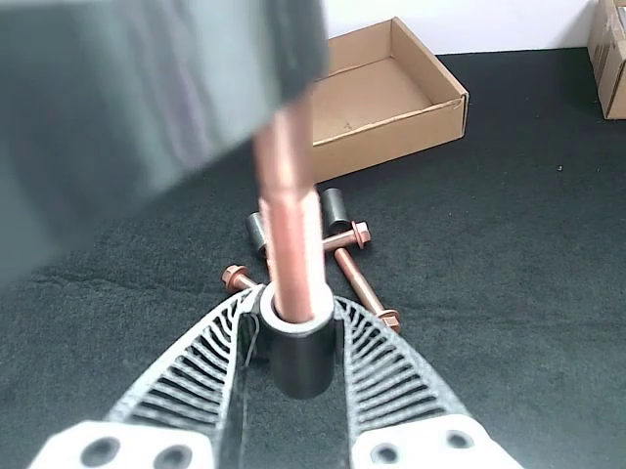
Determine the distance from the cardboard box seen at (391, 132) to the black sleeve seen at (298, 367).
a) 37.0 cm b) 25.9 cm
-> b
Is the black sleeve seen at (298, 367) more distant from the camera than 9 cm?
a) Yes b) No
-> a
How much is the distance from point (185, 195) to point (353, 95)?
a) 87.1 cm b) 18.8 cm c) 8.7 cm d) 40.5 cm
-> b
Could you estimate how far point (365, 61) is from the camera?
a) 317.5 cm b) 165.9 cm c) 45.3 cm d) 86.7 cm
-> c
